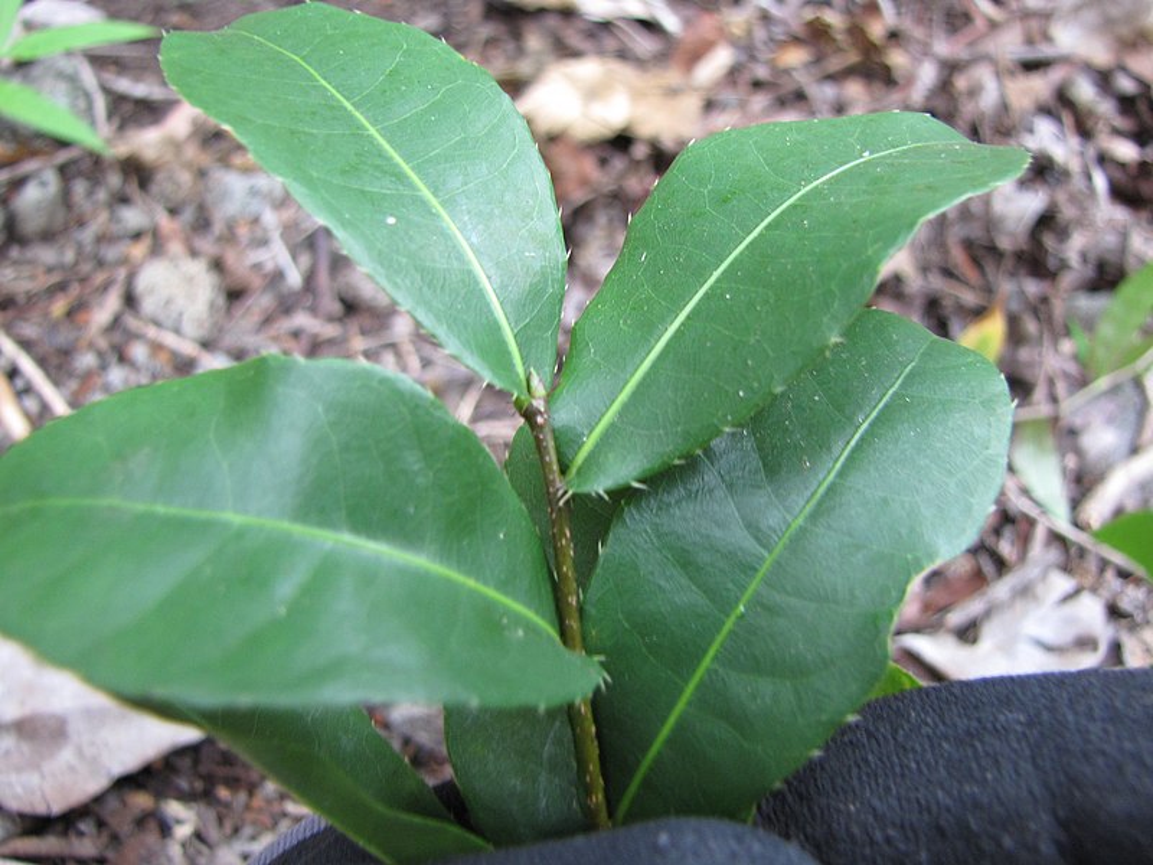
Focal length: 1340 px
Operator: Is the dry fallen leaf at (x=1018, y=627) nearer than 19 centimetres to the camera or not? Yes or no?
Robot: No
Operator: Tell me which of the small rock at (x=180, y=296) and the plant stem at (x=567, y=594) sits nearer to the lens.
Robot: The plant stem
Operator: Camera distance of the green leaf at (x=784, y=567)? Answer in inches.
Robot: 8.1 inches
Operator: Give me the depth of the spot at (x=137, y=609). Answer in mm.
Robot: 162 millimetres
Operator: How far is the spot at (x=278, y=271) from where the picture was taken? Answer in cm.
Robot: 42.8 centimetres
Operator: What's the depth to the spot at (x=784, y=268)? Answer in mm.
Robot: 201 millimetres
